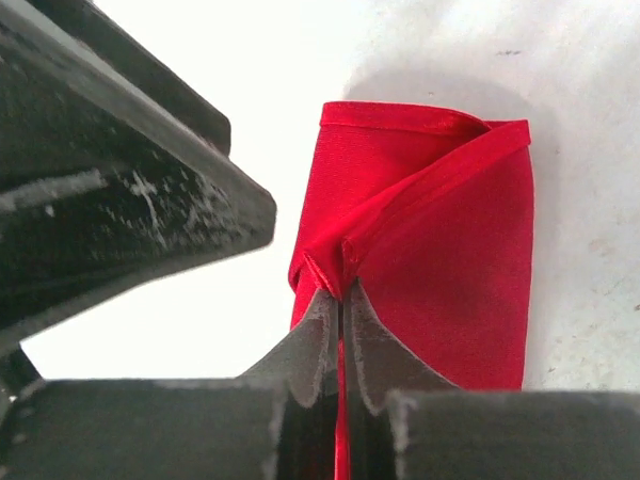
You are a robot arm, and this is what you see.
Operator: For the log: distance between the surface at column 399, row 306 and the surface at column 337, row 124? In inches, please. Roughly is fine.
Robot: roughly 3 inches
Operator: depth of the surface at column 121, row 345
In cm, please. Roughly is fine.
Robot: roughly 23 centimeters
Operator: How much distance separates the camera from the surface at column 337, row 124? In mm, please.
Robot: roughly 167 millimeters
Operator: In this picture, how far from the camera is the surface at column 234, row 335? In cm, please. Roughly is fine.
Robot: roughly 20 centimeters
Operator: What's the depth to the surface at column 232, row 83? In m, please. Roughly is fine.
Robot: roughly 0.20 meters
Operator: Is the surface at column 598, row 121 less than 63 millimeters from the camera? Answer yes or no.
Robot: no
